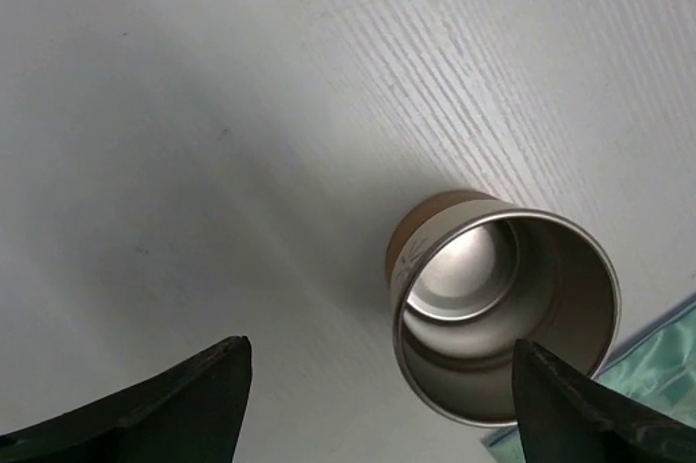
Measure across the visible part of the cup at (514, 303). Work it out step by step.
True span ≈ 7.5 cm
Opposite edges: (392, 318), (618, 292)
Span in pixels = √((618 − 392)² + (318 − 292)²) = 227 px
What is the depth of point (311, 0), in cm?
20.9
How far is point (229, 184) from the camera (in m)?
0.228
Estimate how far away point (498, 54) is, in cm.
22.4
